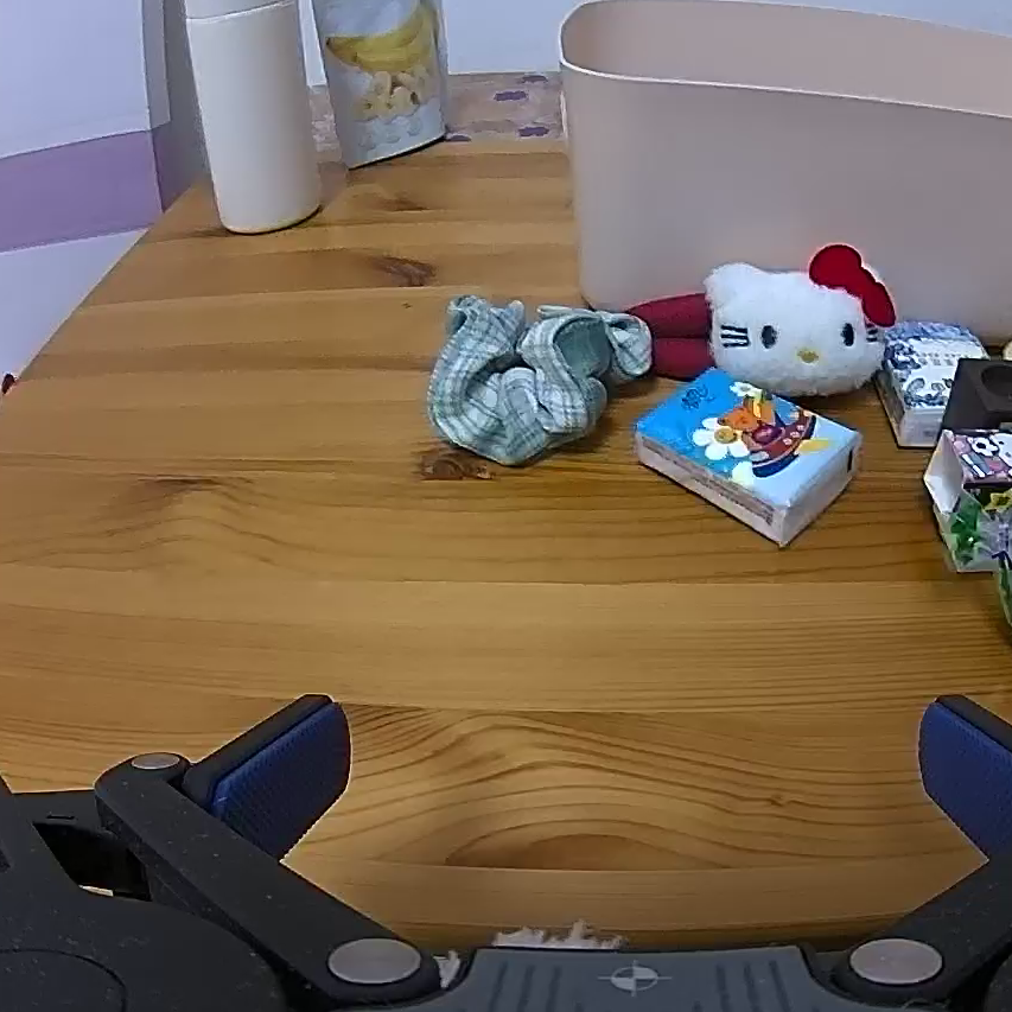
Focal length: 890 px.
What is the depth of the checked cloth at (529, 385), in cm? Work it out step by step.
Real size: about 6.6 cm
Edge pixels: (430, 373), (608, 395)
Size in the image = sqrt((608 - 430)^2 + (395 - 373)^2) = 179 px
Distance from the camera = focal length * real size / size in the image = 890 * 6.6 / 179 = 32.8 cm
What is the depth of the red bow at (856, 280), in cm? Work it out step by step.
Real size: about 3.6 cm
Edge pixels: (817, 253), (894, 307)
Size in the image = sqrt((894 - 817)^2 + (307 - 253)^2) = 94 px
Distance from the camera = focal length * real size / size in the image = 890 * 3.6 / 94 = 34.1 cm
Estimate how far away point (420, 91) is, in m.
0.548
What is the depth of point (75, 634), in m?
0.247
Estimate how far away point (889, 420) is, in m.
0.340
